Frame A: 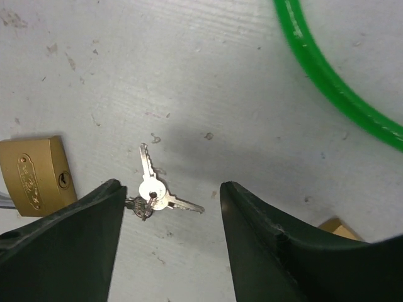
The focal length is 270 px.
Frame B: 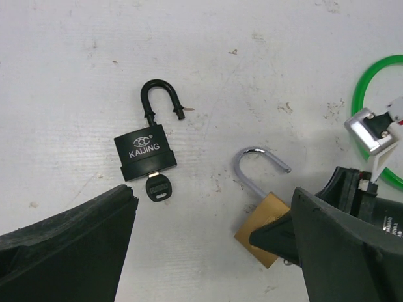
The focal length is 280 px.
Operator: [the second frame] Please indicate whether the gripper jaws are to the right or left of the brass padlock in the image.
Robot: left
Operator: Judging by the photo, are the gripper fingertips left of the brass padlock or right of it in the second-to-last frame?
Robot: right
